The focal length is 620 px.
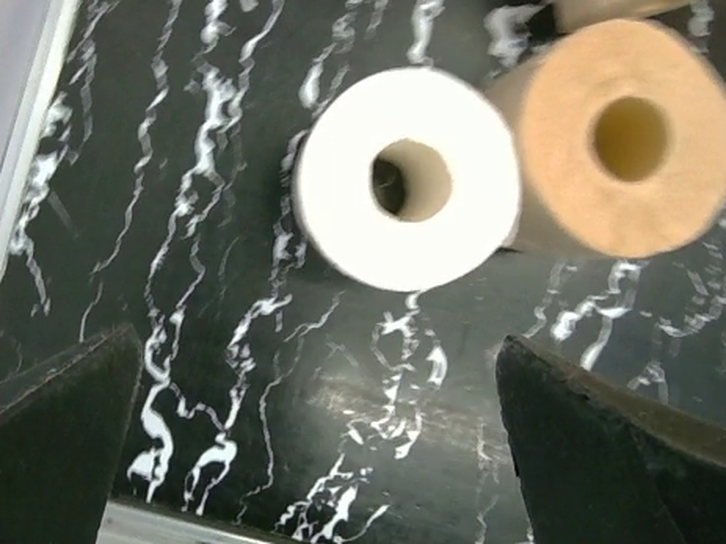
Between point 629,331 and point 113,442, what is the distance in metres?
0.372

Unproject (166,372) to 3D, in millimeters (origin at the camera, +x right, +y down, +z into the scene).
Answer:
(-123, 63, 380)

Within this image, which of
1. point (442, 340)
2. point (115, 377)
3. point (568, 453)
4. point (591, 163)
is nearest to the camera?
point (568, 453)

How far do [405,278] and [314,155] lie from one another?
0.235 ft

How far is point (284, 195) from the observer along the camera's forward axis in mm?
382

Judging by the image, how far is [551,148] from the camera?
0.966ft

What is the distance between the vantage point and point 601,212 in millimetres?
300

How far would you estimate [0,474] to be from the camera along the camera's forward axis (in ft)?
0.278

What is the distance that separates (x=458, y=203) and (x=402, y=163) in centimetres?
7.8

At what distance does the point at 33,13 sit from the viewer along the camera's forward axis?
0.353 metres

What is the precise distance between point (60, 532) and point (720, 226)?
44.1 cm

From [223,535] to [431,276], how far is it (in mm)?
230

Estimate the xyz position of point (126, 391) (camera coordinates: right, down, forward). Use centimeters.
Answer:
(-5.5, 2.8, 13.9)

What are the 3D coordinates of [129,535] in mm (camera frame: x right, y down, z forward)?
(-150, 170, 386)

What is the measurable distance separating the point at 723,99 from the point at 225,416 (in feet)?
1.068

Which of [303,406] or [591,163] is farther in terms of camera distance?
[303,406]

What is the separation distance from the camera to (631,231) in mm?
303

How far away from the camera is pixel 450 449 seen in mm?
410

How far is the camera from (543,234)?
32.1 cm

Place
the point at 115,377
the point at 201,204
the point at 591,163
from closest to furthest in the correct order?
the point at 115,377
the point at 591,163
the point at 201,204

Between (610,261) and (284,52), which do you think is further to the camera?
(610,261)

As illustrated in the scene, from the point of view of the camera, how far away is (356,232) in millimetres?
289

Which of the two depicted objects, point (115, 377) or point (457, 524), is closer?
point (115, 377)
